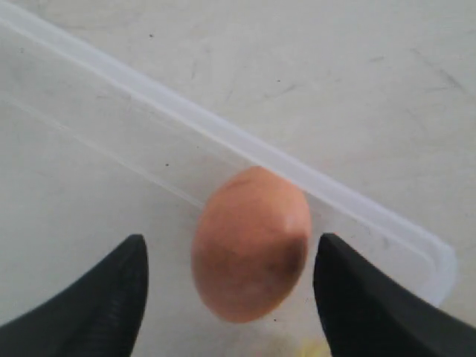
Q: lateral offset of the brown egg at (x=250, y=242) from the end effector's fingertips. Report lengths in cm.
Right 0.5 centimeters.
